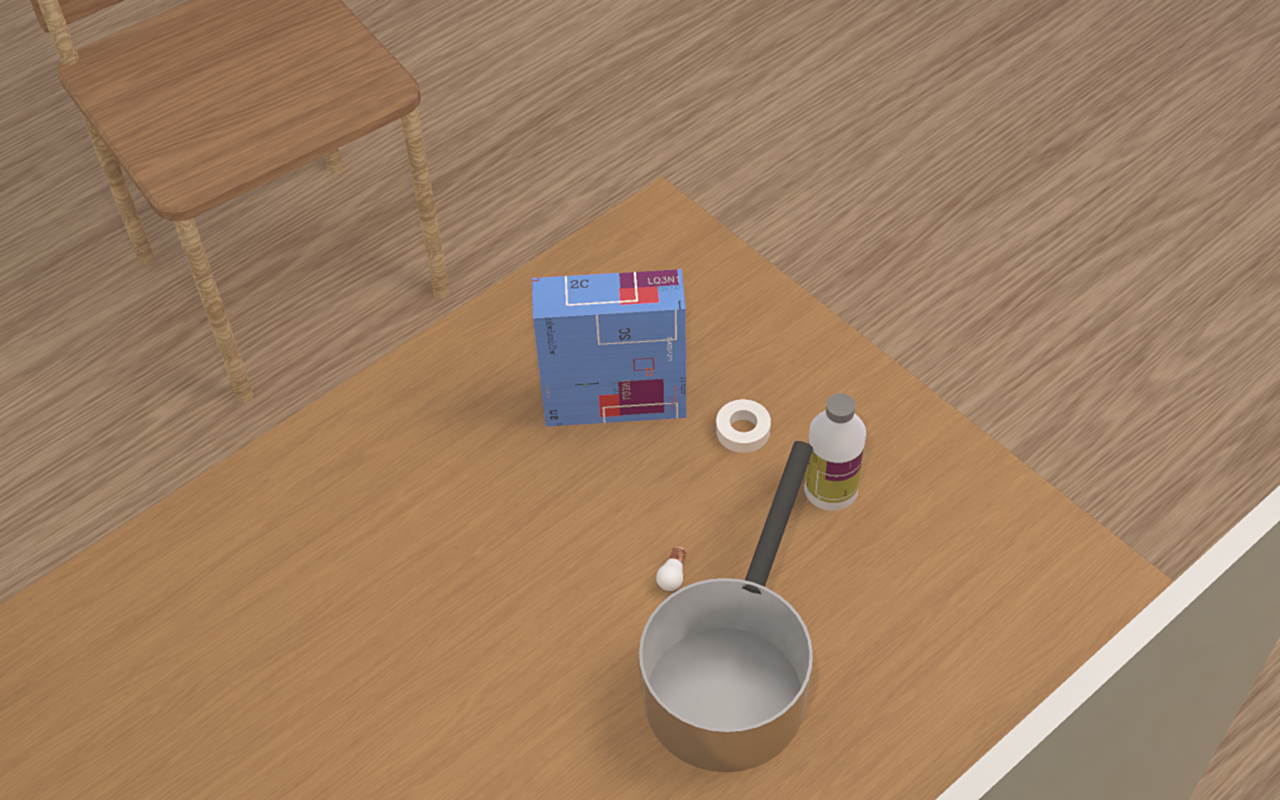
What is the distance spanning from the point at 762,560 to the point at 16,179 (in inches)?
77.66

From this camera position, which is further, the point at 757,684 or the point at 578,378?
the point at 578,378

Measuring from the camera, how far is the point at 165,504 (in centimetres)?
189.2

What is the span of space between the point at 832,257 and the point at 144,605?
149.5 cm

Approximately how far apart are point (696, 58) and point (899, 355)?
31.92 inches

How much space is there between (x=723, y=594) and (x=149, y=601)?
2.039 feet

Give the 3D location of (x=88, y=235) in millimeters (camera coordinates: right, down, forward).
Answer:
(-987, -294, 3014)

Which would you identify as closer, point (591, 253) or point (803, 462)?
point (803, 462)

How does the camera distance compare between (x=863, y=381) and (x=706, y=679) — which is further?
(x=863, y=381)

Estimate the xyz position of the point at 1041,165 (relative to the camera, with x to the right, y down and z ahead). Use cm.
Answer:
(72.9, -42.6, 305.8)

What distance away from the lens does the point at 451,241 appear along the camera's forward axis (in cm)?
298.2

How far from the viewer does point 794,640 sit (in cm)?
170.9

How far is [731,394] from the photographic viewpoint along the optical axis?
6.447 feet

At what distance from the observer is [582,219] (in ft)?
9.862

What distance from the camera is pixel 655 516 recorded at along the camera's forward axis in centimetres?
186.5

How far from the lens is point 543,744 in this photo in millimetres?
1701

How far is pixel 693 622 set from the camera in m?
1.753
